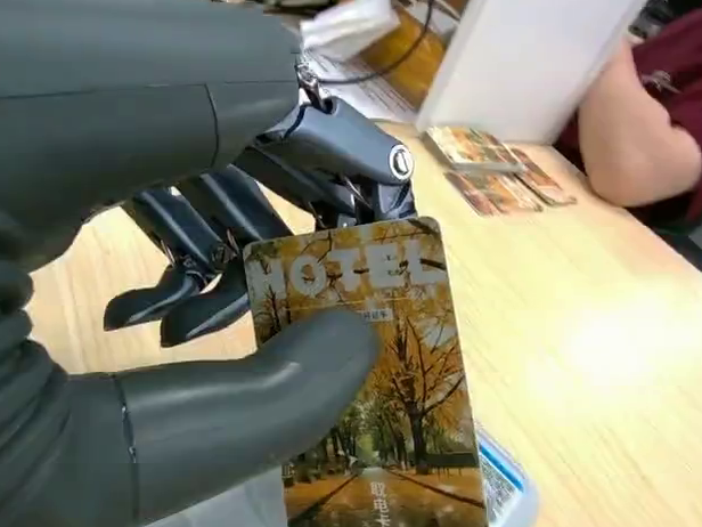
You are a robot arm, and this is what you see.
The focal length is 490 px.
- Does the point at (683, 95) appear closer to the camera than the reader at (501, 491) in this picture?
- No
